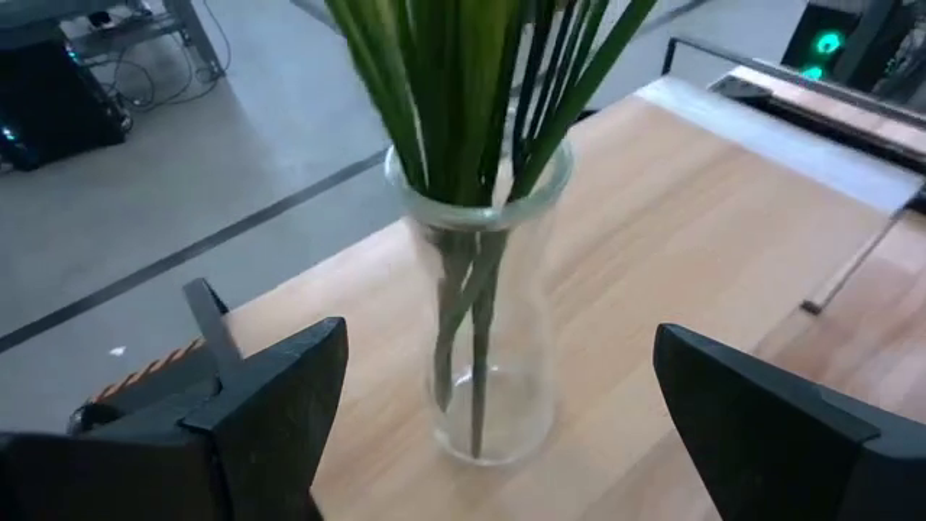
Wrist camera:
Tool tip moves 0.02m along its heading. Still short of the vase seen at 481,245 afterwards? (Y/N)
Y

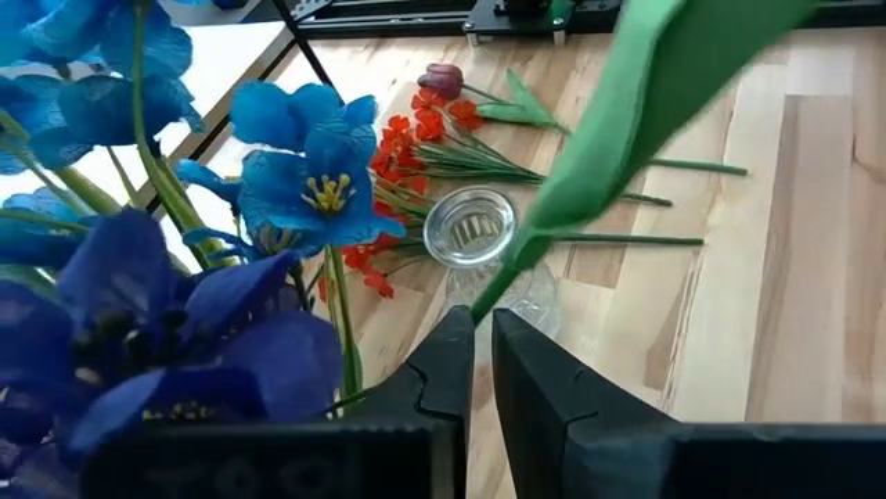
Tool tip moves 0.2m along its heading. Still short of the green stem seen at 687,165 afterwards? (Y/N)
Y

